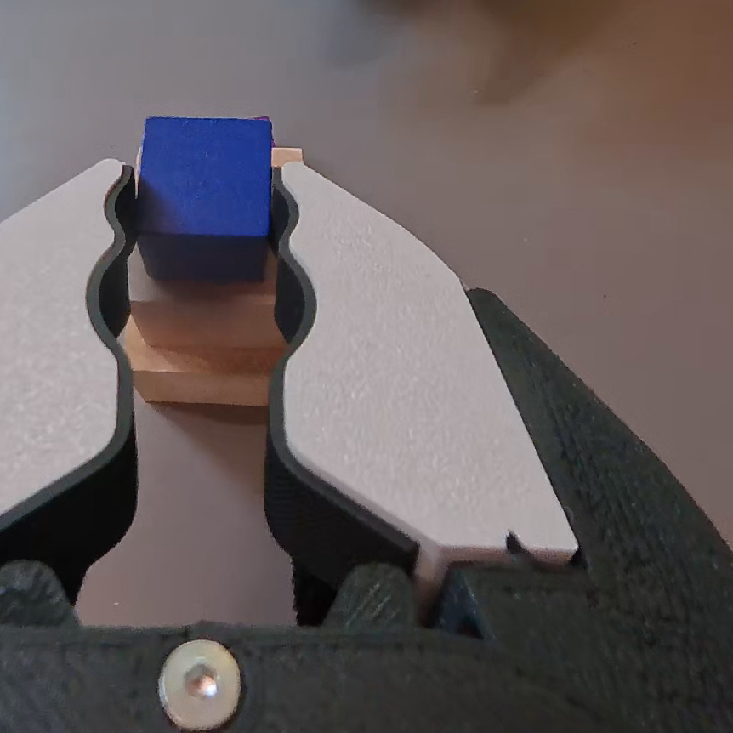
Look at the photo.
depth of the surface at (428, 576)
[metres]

0.071m

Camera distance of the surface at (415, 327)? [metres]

0.093m

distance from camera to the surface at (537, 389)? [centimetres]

8.9cm

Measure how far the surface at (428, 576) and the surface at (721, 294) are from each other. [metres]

0.229m

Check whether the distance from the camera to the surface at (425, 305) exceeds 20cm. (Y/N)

N

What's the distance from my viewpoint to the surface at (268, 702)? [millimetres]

55mm

